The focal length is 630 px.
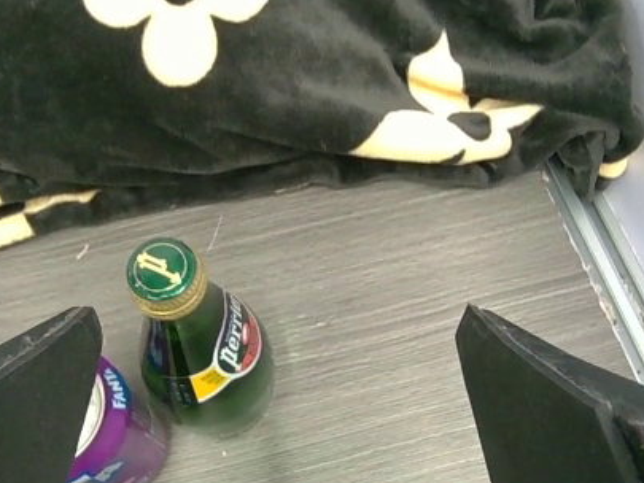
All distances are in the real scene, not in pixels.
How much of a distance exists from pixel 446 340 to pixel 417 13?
0.21 meters

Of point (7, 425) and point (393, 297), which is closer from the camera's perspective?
point (7, 425)

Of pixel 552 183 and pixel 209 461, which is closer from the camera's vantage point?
pixel 209 461

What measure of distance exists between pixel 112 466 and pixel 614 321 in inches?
12.46

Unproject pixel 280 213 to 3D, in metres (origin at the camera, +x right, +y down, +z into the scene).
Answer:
(-0.029, -0.019, 0.436)

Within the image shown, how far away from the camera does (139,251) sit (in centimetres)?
21.8

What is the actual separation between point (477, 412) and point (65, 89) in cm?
30.5

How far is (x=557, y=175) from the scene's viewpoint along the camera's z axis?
1.532 ft

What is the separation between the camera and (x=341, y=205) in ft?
1.45

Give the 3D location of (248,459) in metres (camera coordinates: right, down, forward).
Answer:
(-0.043, 0.129, 0.365)

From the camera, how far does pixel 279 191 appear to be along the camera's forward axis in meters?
0.44

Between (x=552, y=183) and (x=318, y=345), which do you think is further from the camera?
(x=552, y=183)

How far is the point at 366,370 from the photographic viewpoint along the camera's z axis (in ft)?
1.28

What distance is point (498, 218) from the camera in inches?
17.29

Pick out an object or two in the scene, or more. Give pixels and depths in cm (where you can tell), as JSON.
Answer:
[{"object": "purple can", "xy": [123, 444], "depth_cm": 27.9}, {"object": "green glass bottle", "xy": [202, 351]}, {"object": "rumpled black blanket", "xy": [183, 65], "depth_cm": 34.8}]

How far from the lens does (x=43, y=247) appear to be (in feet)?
1.38

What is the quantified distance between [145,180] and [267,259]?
97mm

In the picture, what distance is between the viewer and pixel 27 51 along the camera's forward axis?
0.34m
